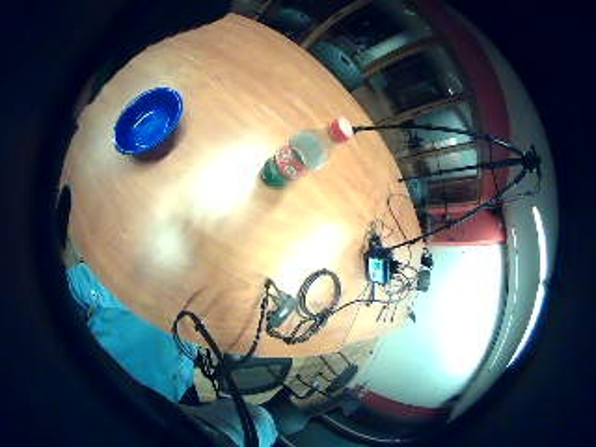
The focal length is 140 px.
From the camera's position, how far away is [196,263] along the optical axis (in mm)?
222

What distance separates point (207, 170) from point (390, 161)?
0.993m

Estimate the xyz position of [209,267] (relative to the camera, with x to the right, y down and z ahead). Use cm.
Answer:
(-18.4, 10.3, 23.6)

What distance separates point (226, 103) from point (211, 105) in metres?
0.040

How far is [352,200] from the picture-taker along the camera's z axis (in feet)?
1.673

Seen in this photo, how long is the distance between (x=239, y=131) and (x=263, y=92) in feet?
0.598

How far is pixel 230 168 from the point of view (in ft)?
0.906

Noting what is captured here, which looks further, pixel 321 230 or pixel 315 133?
pixel 321 230

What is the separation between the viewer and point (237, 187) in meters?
0.284

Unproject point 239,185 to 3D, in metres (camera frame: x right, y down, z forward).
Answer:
(-0.137, -0.065, 0.287)

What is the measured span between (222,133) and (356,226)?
0.515 meters

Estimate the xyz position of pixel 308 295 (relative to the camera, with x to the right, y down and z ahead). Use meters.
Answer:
(0.017, 0.232, 0.373)

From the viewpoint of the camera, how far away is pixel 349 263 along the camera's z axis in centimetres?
47.4

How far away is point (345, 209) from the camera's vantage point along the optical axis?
48.0 centimetres

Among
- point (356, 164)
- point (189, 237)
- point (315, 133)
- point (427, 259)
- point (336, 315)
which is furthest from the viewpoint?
point (427, 259)

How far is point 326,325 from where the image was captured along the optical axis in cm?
40.9

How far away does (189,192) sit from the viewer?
0.738 feet

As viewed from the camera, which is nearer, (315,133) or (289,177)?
(315,133)

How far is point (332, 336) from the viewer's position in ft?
1.380

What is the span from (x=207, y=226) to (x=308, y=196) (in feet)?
0.860

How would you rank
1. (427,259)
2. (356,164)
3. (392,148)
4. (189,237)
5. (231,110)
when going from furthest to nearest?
1. (392,148)
2. (427,259)
3. (356,164)
4. (231,110)
5. (189,237)

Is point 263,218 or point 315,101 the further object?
point 315,101

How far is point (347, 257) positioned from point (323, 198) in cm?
22.7
